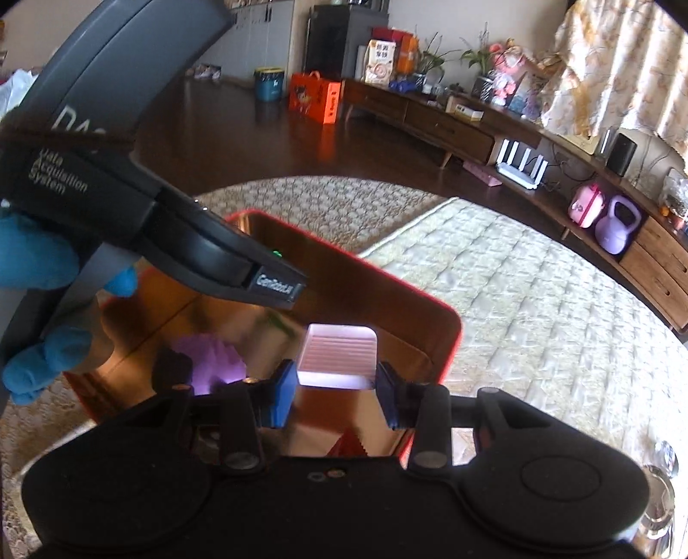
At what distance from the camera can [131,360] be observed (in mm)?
195

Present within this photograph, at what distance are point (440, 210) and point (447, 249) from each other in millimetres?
83

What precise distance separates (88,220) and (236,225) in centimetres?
17.6

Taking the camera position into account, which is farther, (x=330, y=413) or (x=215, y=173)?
(x=215, y=173)

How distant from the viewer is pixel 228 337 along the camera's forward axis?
228 millimetres

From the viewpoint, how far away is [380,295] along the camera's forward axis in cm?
21.7

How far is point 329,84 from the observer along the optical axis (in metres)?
1.781

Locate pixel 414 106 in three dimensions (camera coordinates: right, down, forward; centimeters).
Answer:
(44.1, -107.4, 157.7)

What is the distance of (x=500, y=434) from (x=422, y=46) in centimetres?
236.5

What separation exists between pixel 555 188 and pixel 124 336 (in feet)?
6.357

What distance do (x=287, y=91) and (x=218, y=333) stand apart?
2789 millimetres

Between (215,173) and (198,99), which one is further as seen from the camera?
(198,99)

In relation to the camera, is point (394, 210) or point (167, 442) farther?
point (394, 210)

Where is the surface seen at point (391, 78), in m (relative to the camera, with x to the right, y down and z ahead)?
(0.358, -1.448, 1.780)

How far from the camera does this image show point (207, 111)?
2152mm

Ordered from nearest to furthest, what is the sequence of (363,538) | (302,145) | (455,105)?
(363,538) → (455,105) → (302,145)

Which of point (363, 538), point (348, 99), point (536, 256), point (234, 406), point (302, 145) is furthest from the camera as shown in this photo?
point (348, 99)

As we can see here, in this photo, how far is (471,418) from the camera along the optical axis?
0.085m

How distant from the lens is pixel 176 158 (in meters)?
1.513

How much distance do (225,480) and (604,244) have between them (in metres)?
1.648

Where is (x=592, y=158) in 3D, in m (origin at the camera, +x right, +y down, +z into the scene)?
(1.255, -0.666, 1.100)

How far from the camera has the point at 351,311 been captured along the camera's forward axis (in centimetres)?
24.3

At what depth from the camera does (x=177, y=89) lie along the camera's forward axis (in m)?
2.825
